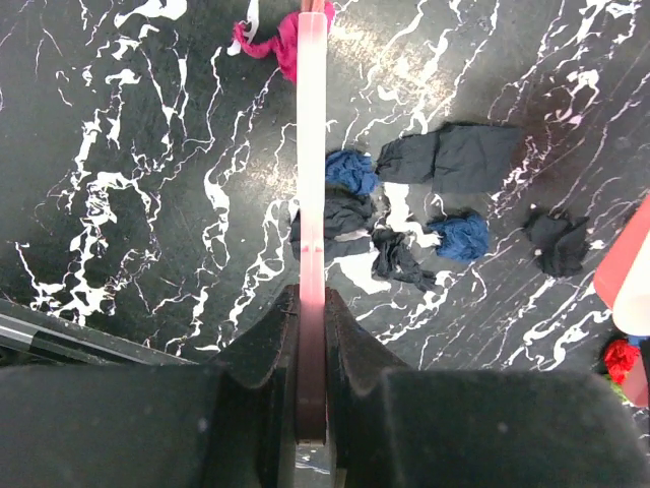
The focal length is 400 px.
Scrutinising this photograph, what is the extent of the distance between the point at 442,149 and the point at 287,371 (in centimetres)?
25.9

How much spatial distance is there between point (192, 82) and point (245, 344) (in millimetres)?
245

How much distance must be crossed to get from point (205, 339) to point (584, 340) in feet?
1.296

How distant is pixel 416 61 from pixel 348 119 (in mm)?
62

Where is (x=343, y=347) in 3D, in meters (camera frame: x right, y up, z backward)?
(0.006, -0.022, -0.088)

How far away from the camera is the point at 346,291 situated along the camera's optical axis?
37.0 cm

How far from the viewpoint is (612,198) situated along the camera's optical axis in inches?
13.54

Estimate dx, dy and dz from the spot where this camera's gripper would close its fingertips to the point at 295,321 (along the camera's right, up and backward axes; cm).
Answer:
(-0.4, -0.2, 3.9)

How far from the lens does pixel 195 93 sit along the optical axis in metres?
0.282

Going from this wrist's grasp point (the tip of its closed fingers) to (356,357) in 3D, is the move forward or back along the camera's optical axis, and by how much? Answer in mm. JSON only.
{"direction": "back", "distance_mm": 68}

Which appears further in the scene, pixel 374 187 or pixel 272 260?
pixel 272 260

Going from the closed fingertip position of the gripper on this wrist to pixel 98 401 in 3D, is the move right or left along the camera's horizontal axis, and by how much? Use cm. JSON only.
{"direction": "left", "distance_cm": 1.6}

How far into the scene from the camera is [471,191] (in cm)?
31.6

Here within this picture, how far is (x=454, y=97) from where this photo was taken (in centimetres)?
29.5

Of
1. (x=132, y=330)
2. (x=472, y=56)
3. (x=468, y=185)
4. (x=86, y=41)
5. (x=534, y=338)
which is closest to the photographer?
(x=86, y=41)

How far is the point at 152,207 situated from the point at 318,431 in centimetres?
26.0

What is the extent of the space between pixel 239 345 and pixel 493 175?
28.9 centimetres

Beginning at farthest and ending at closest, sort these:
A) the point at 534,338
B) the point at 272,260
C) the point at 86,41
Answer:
1. the point at 534,338
2. the point at 272,260
3. the point at 86,41

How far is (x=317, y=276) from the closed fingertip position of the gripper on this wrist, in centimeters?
2.3

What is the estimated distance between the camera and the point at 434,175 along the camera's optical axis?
0.308 meters

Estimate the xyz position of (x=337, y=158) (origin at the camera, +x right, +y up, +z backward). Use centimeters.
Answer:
(1.5, 6.8, -30.4)

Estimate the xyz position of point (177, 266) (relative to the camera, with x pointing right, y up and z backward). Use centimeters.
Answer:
(-12.2, -1.7, -34.6)

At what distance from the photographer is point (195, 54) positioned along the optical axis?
27.1 cm

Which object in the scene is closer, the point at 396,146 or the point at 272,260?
the point at 396,146

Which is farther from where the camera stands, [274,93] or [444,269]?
[444,269]

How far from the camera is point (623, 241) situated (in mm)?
224

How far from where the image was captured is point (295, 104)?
0.290m
